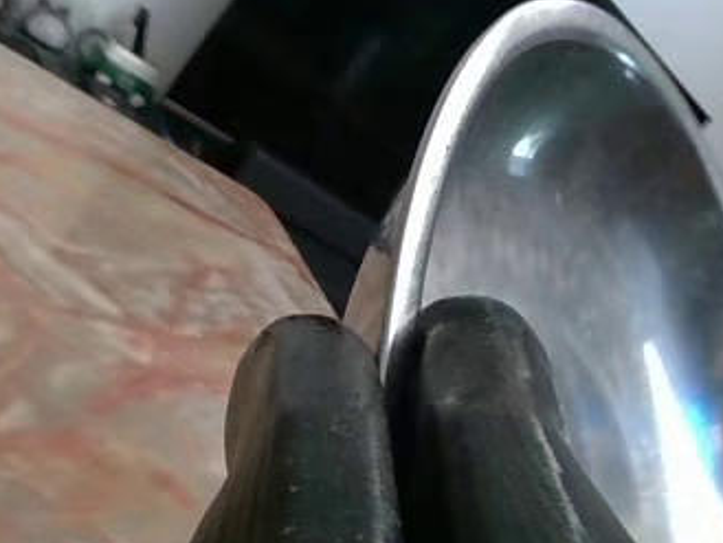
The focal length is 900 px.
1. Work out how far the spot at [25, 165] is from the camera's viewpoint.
60.6 cm.
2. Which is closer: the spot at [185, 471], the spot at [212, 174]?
The spot at [185, 471].
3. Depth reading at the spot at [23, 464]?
35.9 cm.
